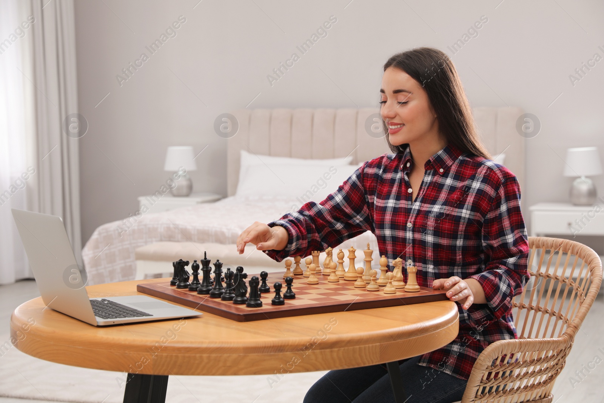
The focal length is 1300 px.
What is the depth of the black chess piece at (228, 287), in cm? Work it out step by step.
Endpoints: (230, 268), (224, 300)
Actual size ~ 6.8 cm
Size in the image = sqrt((230 - 224)**2 + (300 - 268)**2) = 33 px
Depth = focal length * actual size / size in the image = 1300 * 6.8 / 33 = 267.9 cm
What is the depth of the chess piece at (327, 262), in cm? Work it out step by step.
Endpoints: (329, 247), (325, 275)
Actual size ~ 6.5 cm
Size in the image = sqrt((329 - 325)**2 + (275 - 247)**2) = 28 px
Depth = focal length * actual size / size in the image = 1300 * 6.5 / 28 = 301.8 cm
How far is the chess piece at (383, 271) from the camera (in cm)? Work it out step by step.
Endpoints: (384, 255), (380, 286)
Actual size ~ 6.6 cm
Size in the image = sqrt((384 - 380)**2 + (286 - 255)**2) = 31 px
Depth = focal length * actual size / size in the image = 1300 * 6.6 / 31 = 276.8 cm
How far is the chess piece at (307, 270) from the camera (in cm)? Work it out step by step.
Endpoints: (308, 257), (306, 277)
Actual size ~ 4.6 cm
Size in the image = sqrt((308 - 306)**2 + (277 - 257)**2) = 20 px
Depth = focal length * actual size / size in the image = 1300 * 4.6 / 20 = 299.0 cm
